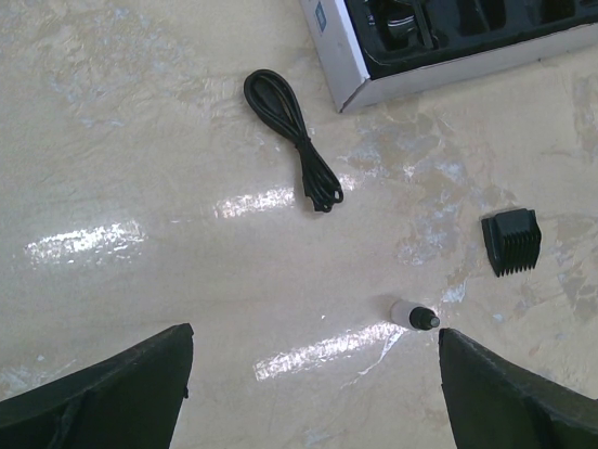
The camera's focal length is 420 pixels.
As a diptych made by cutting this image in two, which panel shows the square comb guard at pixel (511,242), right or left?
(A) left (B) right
(B)
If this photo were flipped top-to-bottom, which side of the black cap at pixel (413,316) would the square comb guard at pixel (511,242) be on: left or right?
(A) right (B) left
(A)
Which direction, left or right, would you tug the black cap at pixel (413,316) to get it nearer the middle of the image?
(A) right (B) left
(B)
